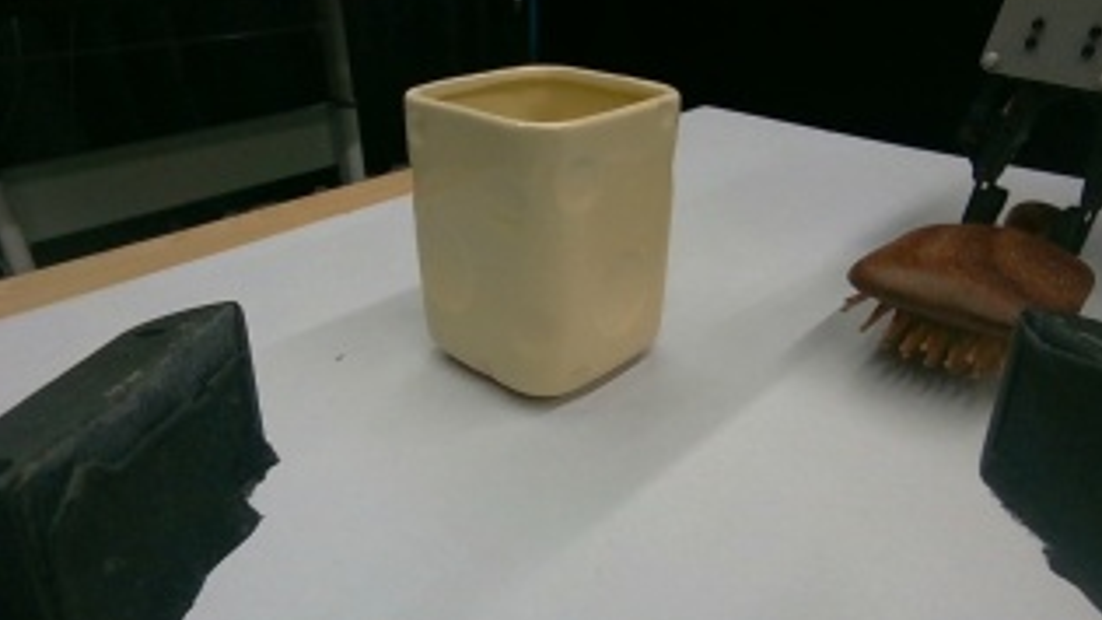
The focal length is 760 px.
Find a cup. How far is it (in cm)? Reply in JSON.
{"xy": [540, 141], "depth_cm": 24.1}
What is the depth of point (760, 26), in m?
1.050
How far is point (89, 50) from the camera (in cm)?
163.8
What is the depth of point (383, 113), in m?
2.280
